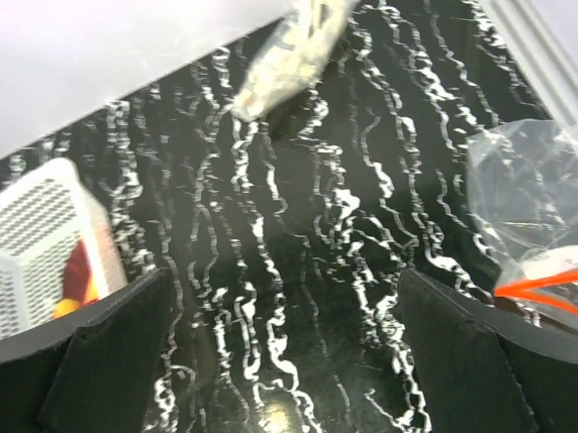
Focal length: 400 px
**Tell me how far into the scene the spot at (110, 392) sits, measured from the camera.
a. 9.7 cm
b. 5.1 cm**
a

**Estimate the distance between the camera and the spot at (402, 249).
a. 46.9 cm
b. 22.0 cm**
a

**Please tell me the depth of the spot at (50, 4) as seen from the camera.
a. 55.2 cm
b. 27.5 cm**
a

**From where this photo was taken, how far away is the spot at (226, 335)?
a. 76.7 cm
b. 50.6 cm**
b

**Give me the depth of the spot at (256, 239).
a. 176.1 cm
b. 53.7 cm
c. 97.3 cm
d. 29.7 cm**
b

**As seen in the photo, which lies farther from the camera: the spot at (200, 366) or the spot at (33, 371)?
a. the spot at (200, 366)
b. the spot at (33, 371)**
a

